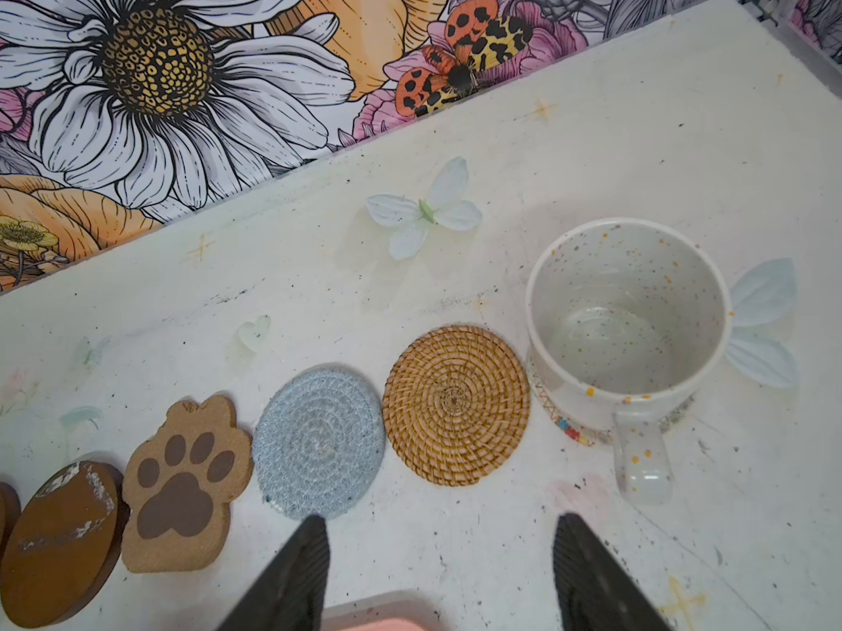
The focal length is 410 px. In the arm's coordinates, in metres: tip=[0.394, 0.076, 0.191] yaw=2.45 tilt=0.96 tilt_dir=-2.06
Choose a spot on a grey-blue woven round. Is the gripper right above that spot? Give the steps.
Grey-blue woven round: pixel (320, 438)
Spot straight below the gripper: (522, 525)
Offset right in the image ≈ -0.144 m
Offset up in the image ≈ 0.052 m
Image right, in the arm's axes = (cos(yaw), sin(yaw)) = (cos(2.45), sin(2.45)) = (-0.770, 0.638)
Image up, in the arm's axes = (-sin(yaw), cos(yaw)) = (-0.638, -0.770)
Move = offset right × image right + offset up × image up = -0.144 × (-0.770, 0.638) + 0.052 × (-0.638, -0.770) = (0.078, -0.132) m
New position = tip + move = (0.394, 0.076) + (0.078, -0.132) = (0.472, -0.056) m
Length of the move = √(0.078² + (-0.132)²) = 0.153 m
Lined up (within 0.02 m)? 0.153 ≥ 0.02, so no
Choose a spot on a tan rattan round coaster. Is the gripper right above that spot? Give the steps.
Tan rattan round coaster: pixel (457, 382)
Spot straight below the gripper: (522, 525)
Offset right in the image ≈ -0.040 m
Offset up in the image ≈ 0.085 m
Image right, in the arm's axes = (cos(yaw), sin(yaw)) = (cos(2.45), sin(2.45)) = (-0.770, 0.638)
Image up, in the arm's axes = (-sin(yaw), cos(yaw)) = (-0.638, -0.770)
Move = offset right × image right + offset up × image up = -0.040 × (-0.770, 0.638) + 0.085 × (-0.638, -0.770) = (-0.023, -0.091) m
New position = tip + move = (0.394, 0.076) + (-0.023, -0.091) = (0.371, -0.015) m
Length of the move = √((-0.023)² + (-0.091)²) = 0.094 m
Lined up (within 0.02 m)? 0.094 ≥ 0.02, so no
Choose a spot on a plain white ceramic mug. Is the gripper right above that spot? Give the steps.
Plain white ceramic mug: pixel (627, 299)
Spot straight below the gripper: (522, 525)
Offset right in the image ≈ 0.080 m
Offset up in the image ≈ 0.123 m
Image right, in the arm's axes = (cos(yaw), sin(yaw)) = (cos(2.45), sin(2.45)) = (-0.770, 0.638)
Image up, in the arm's axes = (-sin(yaw), cos(yaw)) = (-0.638, -0.770)
Move = offset right × image right + offset up × image up = 0.080 × (-0.770, 0.638) + 0.123 × (-0.638, -0.770) = (-0.140, -0.044) m
New position = tip + move = (0.394, 0.076) + (-0.140, -0.044) = (0.254, 0.032) m
Length of the move = √((-0.140)² + (-0.044)²) = 0.147 m
Lined up (within 0.02 m)? 0.147 ≥ 0.02, so no
